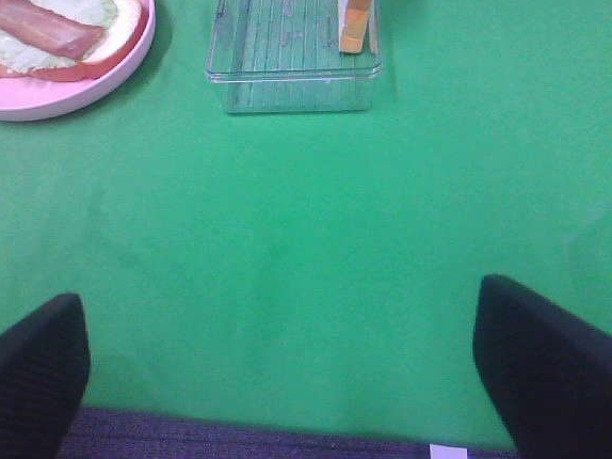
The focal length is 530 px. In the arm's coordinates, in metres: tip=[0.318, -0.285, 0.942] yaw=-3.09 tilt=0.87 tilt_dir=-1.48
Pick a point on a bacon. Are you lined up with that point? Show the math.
Bacon: at (39, 27)
Where the gripper would land, going straight down: (279, 417)
Gap right in the picture: about -0.202 m
Gap up in the picture: about 0.314 m
Picture right, in the arm's axes = (cos(yaw), sin(yaw)) = (cos(-3.09), sin(-3.09)) = (-0.999, -0.052)
Picture up, in the arm's axes = (-sin(yaw), cos(yaw)) = (0.052, -0.999)
Move = gap right * picture right + gap up * picture up = -0.202 * (-0.999, -0.052) + 0.314 * (0.052, -0.999) = (0.218, -0.303) m
New position = tip + move = (0.318, -0.285) + (0.218, -0.303) = (0.536, -0.588) m
Length of the move = sqrt(0.218^2 + (-0.303)^2) = 0.373 m
Lined up (within 0.02 m)? 0.373 >= 0.02, so no
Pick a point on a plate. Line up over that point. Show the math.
Plate: at (26, 98)
Where the gripper would land, going straight down: (279, 417)
Gap right in the picture: about -0.212 m
Gap up in the picture: about 0.255 m
Picture right, in the arm's axes = (cos(yaw), sin(yaw)) = (cos(-3.09), sin(-3.09)) = (-0.999, -0.052)
Picture up, in the arm's axes = (-sin(yaw), cos(yaw)) = (0.052, -0.999)
Move = gap right * picture right + gap up * picture up = -0.212 * (-0.999, -0.052) + 0.255 * (0.052, -0.999) = (0.225, -0.244) m
New position = tip + move = (0.318, -0.285) + (0.225, -0.244) = (0.543, -0.529) m
Length of the move = sqrt(0.225^2 + (-0.244)^2) = 0.332 m
Lined up before moving (within 0.02 m)? 0.332 >= 0.02, so no
